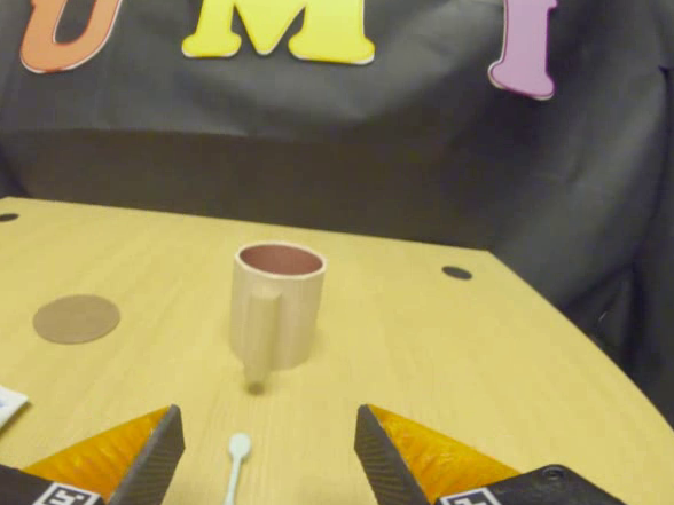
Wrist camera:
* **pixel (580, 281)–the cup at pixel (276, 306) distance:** 80.8 cm
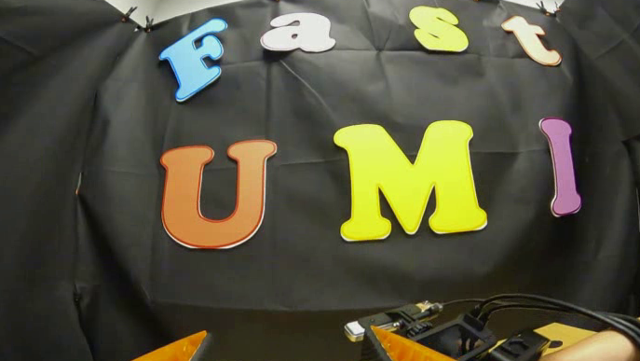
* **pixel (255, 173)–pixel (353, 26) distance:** 59.0 cm
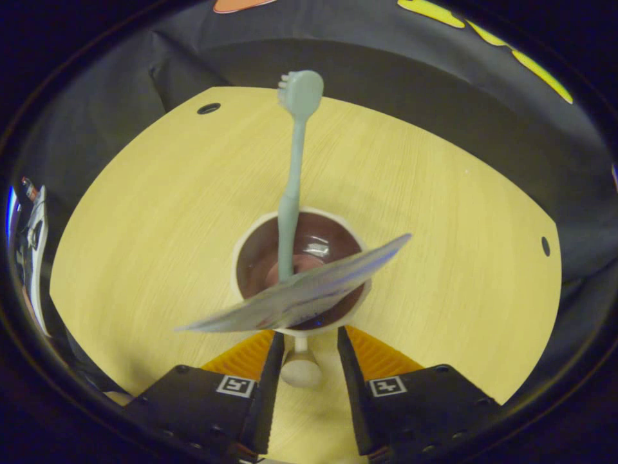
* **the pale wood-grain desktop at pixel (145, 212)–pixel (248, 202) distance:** 17.3 cm
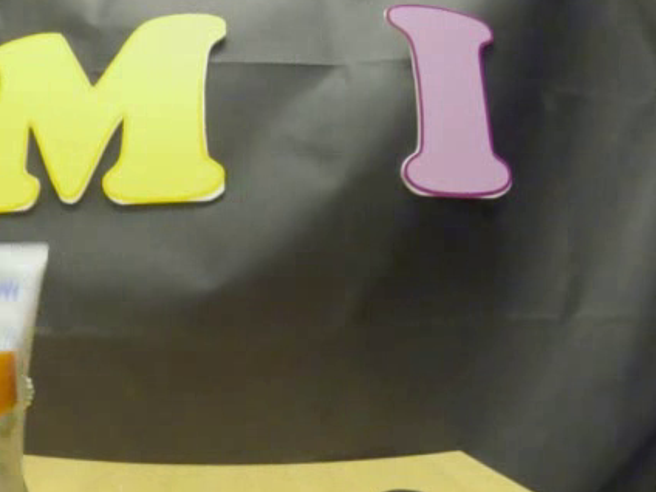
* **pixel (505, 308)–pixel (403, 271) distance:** 15.2 cm
